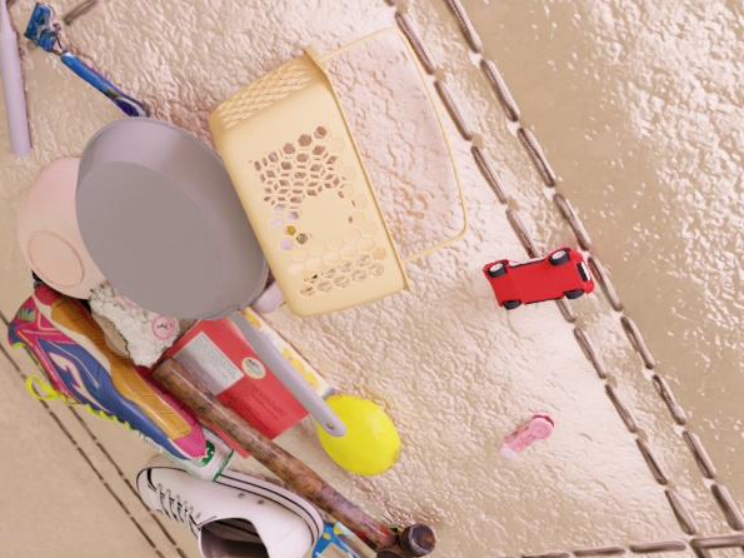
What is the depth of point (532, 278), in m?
0.90
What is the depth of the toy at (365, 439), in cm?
113.0
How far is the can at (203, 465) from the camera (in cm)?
123.5
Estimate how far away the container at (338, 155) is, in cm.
88.9
